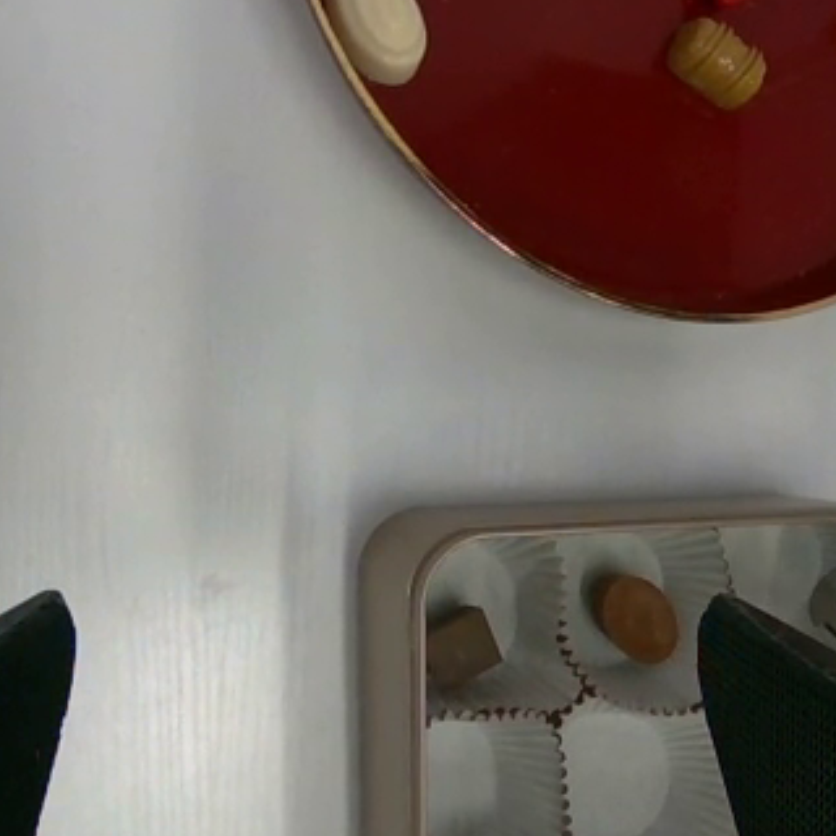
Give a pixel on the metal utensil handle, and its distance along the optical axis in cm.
not in view
How far forward along the gripper's axis does the dark square candy sit relative to the gripper's fingertips? Answer in cm.
9.2
